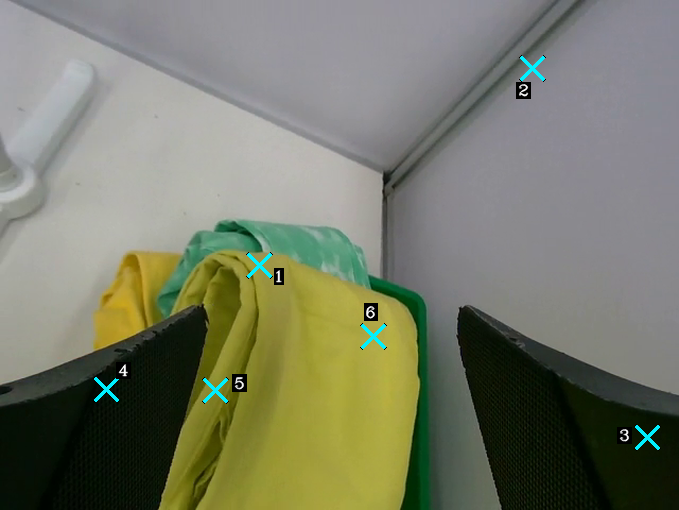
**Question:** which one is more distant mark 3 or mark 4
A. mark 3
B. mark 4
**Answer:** B

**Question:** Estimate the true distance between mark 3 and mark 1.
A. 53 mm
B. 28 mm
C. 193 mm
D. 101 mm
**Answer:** C

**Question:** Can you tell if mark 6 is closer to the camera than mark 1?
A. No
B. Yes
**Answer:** A

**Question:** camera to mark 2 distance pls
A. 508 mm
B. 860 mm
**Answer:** A

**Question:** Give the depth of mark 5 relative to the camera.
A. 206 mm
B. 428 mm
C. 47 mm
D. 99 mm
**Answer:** A

